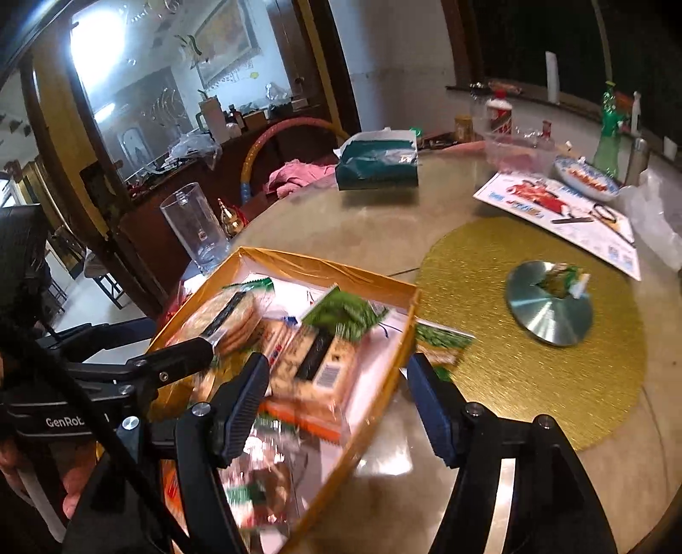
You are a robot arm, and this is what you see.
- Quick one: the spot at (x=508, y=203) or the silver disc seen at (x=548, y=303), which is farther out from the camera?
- The spot at (x=508, y=203)
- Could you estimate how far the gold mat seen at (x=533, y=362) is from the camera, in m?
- 0.185 metres
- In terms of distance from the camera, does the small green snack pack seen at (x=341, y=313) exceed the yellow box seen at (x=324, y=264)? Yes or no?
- No
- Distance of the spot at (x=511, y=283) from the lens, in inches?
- 9.6 inches
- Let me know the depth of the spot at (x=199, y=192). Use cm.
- 36.8 centimetres
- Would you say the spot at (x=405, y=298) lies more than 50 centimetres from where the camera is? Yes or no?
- No
